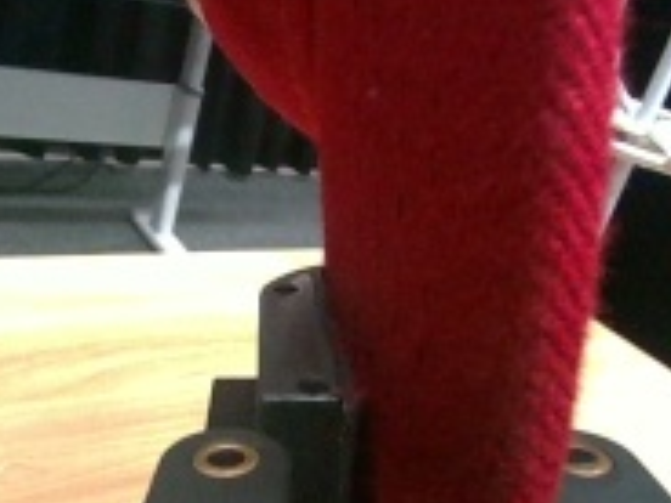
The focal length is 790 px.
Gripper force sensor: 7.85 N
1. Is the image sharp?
No, it's rather blurry.
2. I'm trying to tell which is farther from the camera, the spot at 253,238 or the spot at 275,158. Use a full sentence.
Out of the spot at 253,238 and the spot at 275,158, the one further from the camera is the spot at 275,158.
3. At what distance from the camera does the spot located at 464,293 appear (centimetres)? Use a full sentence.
The range from the camera to the spot located at 464,293 is 6.4cm.
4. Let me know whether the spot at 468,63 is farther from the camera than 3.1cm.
Yep.
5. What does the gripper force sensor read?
The gripper force sensor reads 7.85 N.
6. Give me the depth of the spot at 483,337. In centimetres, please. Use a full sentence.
Seen from the camera, the spot at 483,337 lies at a depth of 6.4cm.
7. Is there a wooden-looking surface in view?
Yes, there is a light wood-grain surface.
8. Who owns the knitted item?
Can't tell from the photo.
